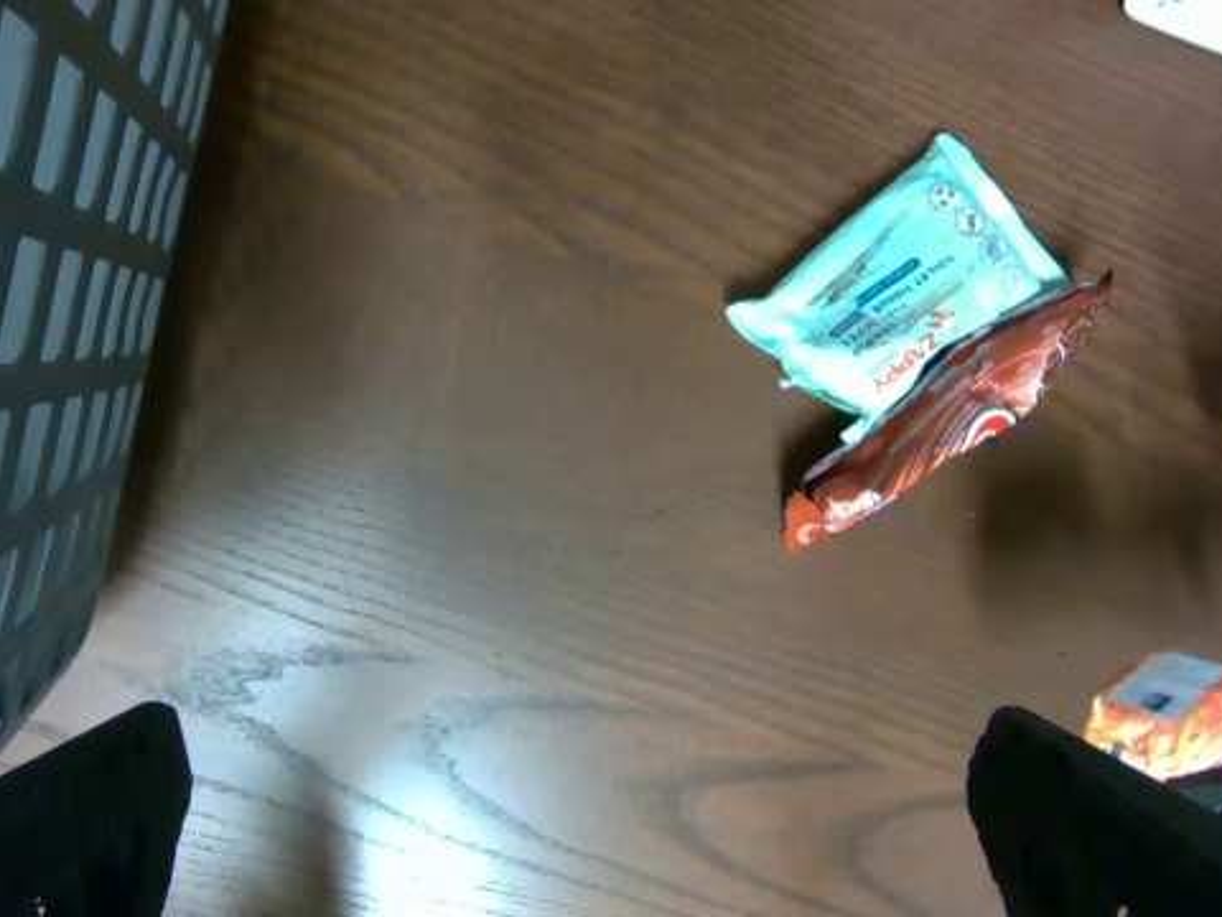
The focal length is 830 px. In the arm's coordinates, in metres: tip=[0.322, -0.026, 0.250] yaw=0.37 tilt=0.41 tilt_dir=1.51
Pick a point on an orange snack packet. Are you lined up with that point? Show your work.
Orange snack packet: at (1169, 709)
Spot straight below the gripper: (462, 487)
Error right in the image ≈ 0.216 m
Error up in the image ≈ -0.058 m
Image right, in the arm's axes = (cos(yaw), sin(yaw)) = (cos(0.37), sin(0.37)) = (0.932, 0.362)
Image up, in the arm's axes = (-sin(yaw), cos(yaw)) = (-0.362, 0.932)
Move = error right · image right + error up · image up = 0.216 · (0.932, 0.362) + (-0.058) · (-0.362, 0.932) = (0.222, 0.024) m
Goal = tip + move = (0.322, -0.026) + (0.222, 0.024) = (0.544, -0.002) m
Length of the move = √(0.222² + 0.024²) = 0.223 m
Lined up (within 0.02 m)? 0.223 ≥ 0.02, so no
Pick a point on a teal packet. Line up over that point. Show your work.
Teal packet: at (933, 266)
Spot straight below the gripper: (462, 487)
Error right in the image ≈ 0.189 m
Error up in the image ≈ 0.093 m
Image right, in the arm's axes = (cos(yaw), sin(yaw)) = (cos(0.37), sin(0.37)) = (0.932, 0.362)
Image up, in the arm's axes = (-sin(yaw), cos(yaw)) = (-0.362, 0.932)
Move = error right · image right + error up · image up = 0.189 · (0.932, 0.362) + 0.093 · (-0.362, 0.932) = (0.142, 0.155) m
Goal = tip + move = (0.322, -0.026) + (0.142, 0.155) = (0.464, 0.129) m
Length of the move = √(0.142² + 0.155²) = 0.210 m
Lined up to begin with (within 0.02 m)? 0.210 ≥ 0.02, so no
